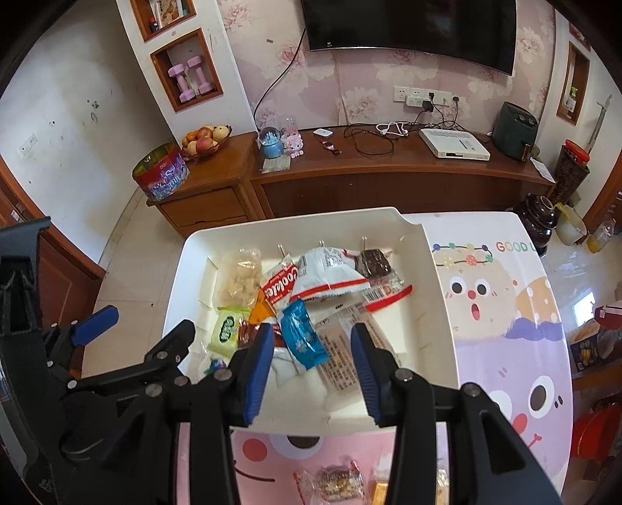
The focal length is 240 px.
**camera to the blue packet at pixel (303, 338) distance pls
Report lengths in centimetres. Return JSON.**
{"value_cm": 23.5}

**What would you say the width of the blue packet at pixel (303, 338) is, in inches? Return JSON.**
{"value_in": 1.4}

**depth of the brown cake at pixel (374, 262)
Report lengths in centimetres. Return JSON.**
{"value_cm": 30.1}

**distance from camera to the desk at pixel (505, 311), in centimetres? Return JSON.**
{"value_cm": 25.8}

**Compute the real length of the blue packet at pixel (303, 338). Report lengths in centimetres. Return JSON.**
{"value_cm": 7.2}

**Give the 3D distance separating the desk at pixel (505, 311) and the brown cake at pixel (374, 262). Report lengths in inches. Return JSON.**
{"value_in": 8.5}

